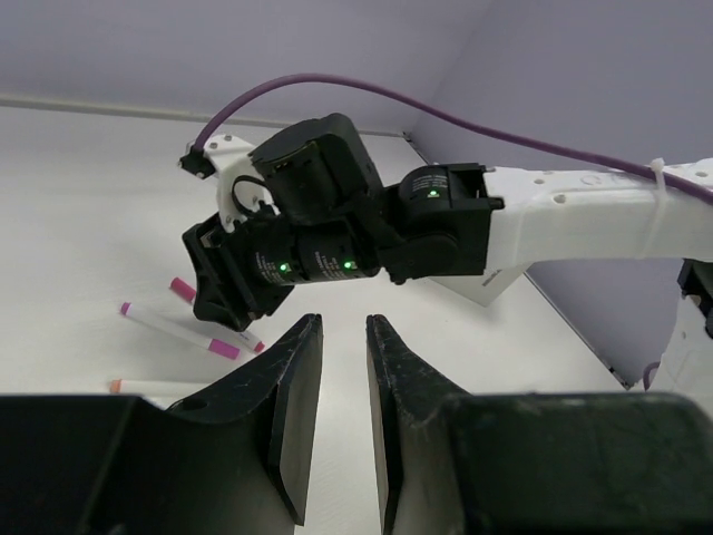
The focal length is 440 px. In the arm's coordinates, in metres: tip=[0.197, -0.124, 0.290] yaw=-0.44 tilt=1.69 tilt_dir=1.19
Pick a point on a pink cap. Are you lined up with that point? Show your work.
Pink cap: pixel (182, 289)
Going straight down, the gripper lands: below the picture
Offset right in the picture ≈ -0.071 m
Offset up in the picture ≈ 0.232 m
Picture right, in the arm's axes = (cos(yaw), sin(yaw)) = (cos(-0.44), sin(-0.44)) = (0.905, -0.426)
Picture up, in the arm's axes = (-sin(yaw), cos(yaw)) = (0.426, 0.905)
Move = offset right * picture right + offset up * picture up = -0.071 * (0.905, -0.426) + 0.232 * (0.426, 0.905) = (0.035, 0.240) m
Target = tip + move = (0.197, -0.124) + (0.035, 0.240) = (0.232, 0.116) m
Length of the move = sqrt(0.035^2 + 0.240^2) = 0.243 m
Lined up (within 0.02 m)? 0.243 >= 0.02, so no
